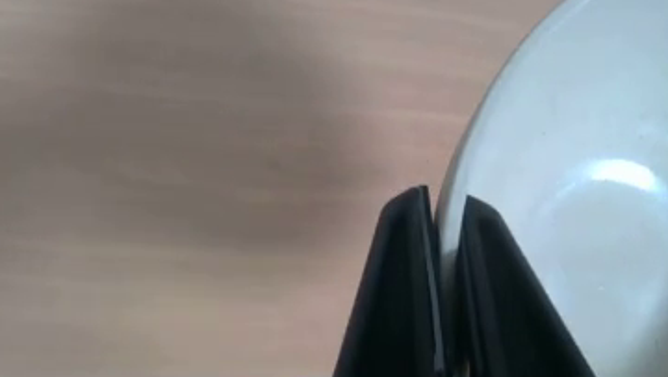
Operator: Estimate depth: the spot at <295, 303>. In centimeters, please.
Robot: Close to 27.5 centimeters.
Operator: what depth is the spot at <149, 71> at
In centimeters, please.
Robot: About 31.3 centimeters.
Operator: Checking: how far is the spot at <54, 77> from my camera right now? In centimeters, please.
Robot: 30.0 centimeters, roughly.
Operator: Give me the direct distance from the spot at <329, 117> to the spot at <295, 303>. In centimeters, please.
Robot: The distance is about 10.4 centimeters.
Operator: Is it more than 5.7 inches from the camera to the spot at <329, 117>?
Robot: yes
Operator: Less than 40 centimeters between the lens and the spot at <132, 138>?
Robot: yes
